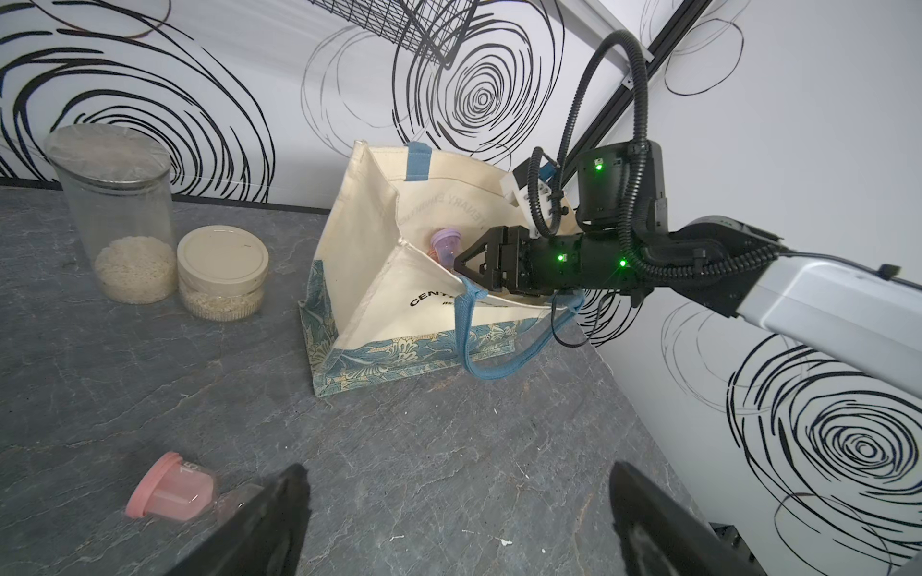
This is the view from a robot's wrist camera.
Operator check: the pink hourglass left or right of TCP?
Left.
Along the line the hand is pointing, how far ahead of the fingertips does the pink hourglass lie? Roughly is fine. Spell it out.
Ninety-three millimetres.
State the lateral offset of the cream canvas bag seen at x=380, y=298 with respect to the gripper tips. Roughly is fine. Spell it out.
Left by sixty-nine millimetres.
